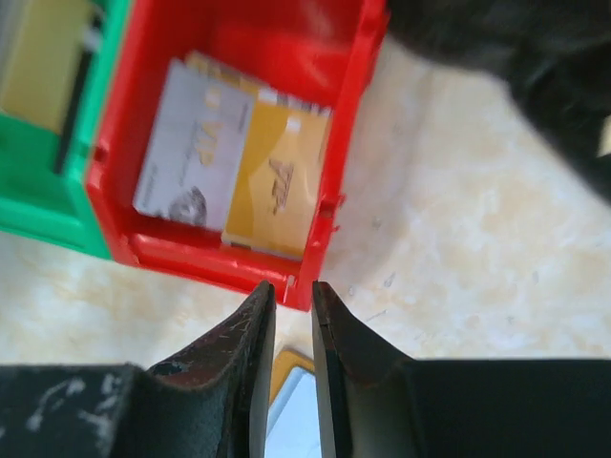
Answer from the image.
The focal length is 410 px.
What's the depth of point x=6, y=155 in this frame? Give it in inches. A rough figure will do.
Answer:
11
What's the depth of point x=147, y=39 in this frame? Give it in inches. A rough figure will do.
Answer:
8
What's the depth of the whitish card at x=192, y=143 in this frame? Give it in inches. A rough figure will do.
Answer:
10
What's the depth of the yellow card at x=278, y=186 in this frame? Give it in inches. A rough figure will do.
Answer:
10
